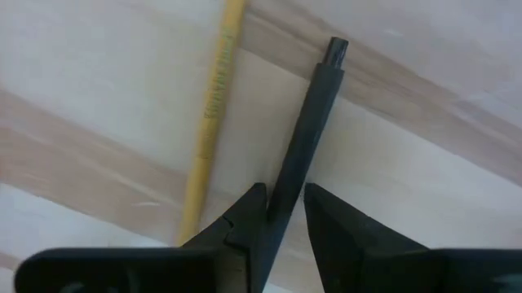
> Which way, left or right in the camera's view, would the yellow pencil at [213, 107] move if kicked on the side turned toward the dark pen at [313, 107]?
Left.
> If a flashlight at the yellow pencil at [213, 107] were aimed straight at the dark pen at [313, 107], which way across the photo would its beam point, left or right?
Right.
